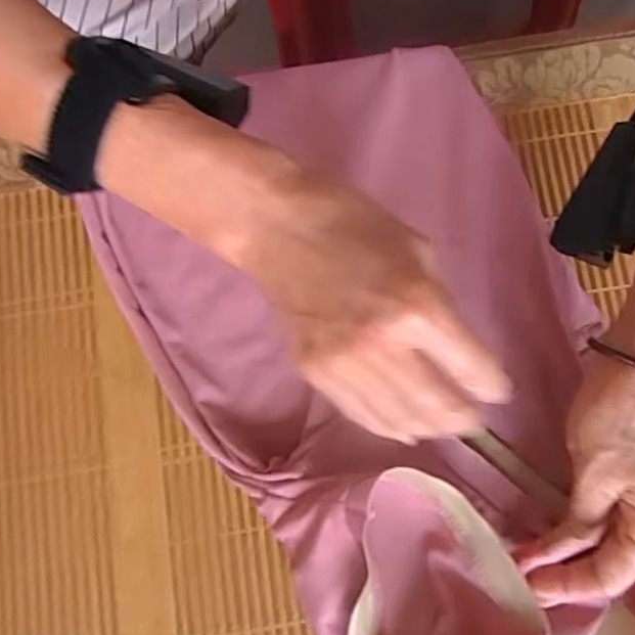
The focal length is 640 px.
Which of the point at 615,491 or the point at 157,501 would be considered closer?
the point at 615,491

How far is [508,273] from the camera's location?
362mm

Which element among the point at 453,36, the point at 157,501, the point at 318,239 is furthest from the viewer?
the point at 453,36

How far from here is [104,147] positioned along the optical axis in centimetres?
26.0

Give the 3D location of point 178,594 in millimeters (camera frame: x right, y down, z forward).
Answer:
(-71, 150, 385)

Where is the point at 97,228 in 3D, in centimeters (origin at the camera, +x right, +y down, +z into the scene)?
(-12.4, -5.5, 39.5)

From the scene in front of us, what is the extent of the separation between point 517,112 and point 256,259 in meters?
0.216

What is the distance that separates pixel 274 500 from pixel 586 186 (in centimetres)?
23.0

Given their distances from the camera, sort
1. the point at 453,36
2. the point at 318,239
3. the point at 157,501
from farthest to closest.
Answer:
1. the point at 453,36
2. the point at 157,501
3. the point at 318,239

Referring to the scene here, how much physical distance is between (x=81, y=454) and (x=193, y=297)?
10.9 cm

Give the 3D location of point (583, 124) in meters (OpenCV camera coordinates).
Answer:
(0.169, -0.123, 0.373)

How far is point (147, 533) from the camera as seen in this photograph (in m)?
0.391

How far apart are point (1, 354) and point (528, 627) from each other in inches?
13.11

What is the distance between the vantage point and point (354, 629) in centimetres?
32.9

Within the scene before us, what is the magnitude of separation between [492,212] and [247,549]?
0.239m

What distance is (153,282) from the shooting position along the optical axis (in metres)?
0.400

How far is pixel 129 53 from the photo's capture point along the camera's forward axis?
261 millimetres

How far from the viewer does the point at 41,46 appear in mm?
252

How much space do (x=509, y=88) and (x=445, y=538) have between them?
27.0 centimetres

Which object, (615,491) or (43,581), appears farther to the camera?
(43,581)

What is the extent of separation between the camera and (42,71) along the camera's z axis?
25.3cm

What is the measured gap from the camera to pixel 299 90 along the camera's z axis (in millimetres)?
401
